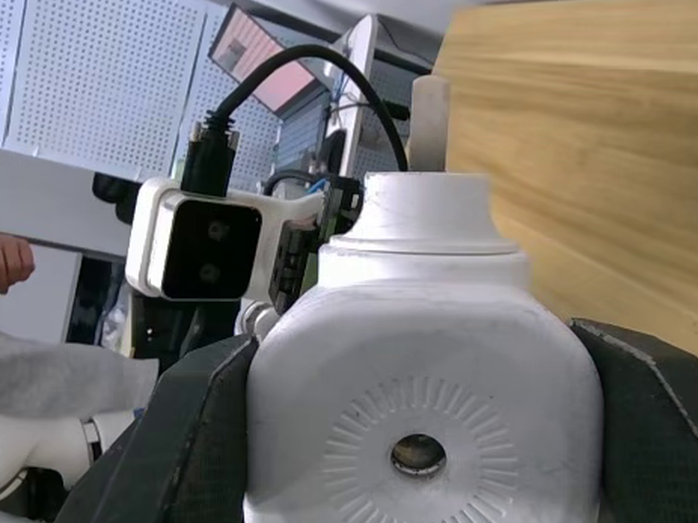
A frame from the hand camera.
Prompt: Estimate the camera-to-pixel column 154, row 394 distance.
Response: 3.1 in

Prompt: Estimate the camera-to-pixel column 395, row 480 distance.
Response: 3.6 in

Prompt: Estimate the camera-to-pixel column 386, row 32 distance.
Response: 39.9 in

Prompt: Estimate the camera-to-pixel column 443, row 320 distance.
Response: 3.4 in

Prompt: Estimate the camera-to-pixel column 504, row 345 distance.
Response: 3.4 in

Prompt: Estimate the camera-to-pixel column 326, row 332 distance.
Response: 3.4 in

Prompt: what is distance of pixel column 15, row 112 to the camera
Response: 52.8 in

